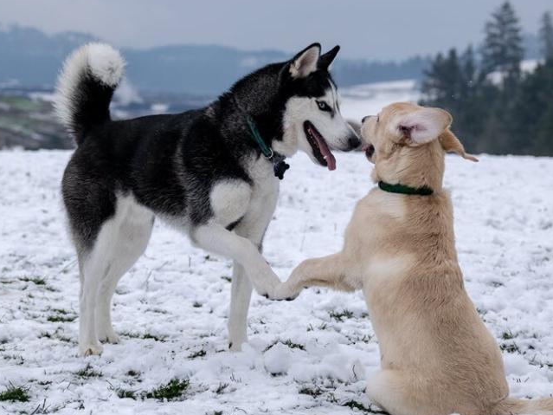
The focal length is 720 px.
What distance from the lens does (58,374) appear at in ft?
16.8

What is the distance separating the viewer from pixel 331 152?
18.4ft

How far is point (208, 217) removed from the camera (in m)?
5.45

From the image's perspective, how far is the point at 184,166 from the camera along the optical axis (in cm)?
565

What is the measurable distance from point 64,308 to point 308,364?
121 inches

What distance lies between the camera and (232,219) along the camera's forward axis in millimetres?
5471

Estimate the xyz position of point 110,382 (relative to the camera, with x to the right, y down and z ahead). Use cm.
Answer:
(-113, 119, 492)

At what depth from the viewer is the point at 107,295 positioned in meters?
6.37

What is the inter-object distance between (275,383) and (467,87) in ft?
212

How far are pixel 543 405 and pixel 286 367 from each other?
1876mm

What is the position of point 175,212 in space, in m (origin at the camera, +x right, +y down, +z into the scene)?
(-0.80, 0.04, 5.72)

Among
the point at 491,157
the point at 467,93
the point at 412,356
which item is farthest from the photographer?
the point at 467,93

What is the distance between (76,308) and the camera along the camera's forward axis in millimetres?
7243

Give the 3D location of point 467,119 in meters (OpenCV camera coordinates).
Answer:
(16.19, -7.40, 60.50)

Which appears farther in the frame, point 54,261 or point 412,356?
point 54,261

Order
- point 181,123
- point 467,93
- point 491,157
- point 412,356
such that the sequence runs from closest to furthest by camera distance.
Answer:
point 412,356 < point 181,123 < point 491,157 < point 467,93

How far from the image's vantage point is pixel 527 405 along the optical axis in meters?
4.00

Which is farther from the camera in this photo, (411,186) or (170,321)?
(170,321)

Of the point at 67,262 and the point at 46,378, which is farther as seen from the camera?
the point at 67,262

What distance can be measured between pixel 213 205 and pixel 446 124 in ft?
6.32

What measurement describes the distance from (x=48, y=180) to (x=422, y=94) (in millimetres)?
59694

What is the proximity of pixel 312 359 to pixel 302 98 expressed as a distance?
197cm

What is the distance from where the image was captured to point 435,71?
66.4 metres
